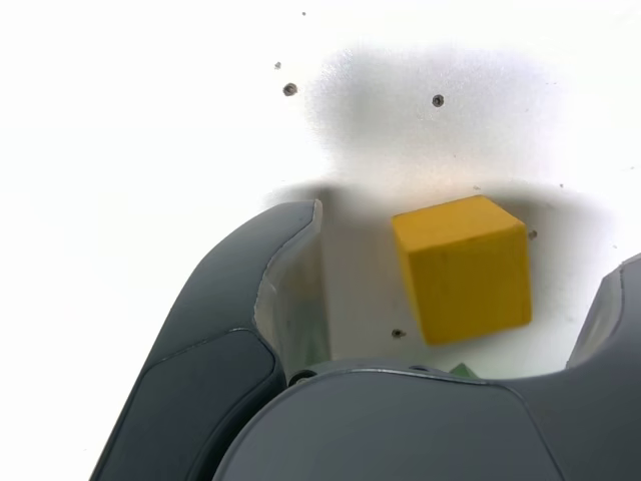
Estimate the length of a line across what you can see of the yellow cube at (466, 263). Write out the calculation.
True size ≈ 5.3 cm
Opposite edges: (452, 202), (484, 334)
Size in the image = sqrt((484 - 452)^2 + (334 - 202)^2) = 136 px
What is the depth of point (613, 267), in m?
0.18
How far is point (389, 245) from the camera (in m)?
0.17
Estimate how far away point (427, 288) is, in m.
0.14
